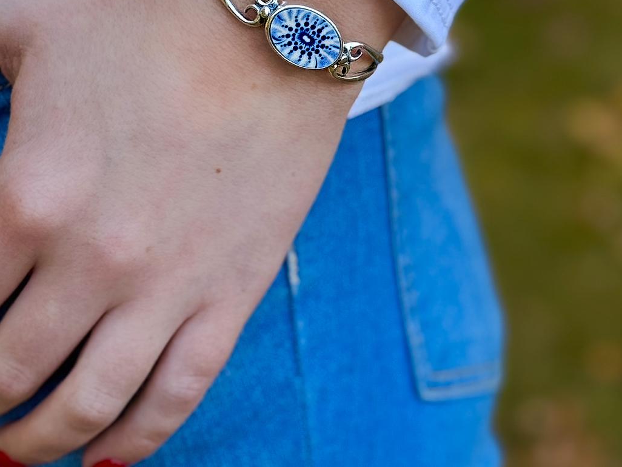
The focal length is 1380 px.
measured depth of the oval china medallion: 15 inches
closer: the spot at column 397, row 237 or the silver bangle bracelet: the silver bangle bracelet
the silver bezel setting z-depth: 15 inches
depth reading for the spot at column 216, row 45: 15 inches
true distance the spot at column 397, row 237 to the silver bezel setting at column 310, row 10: 4 inches
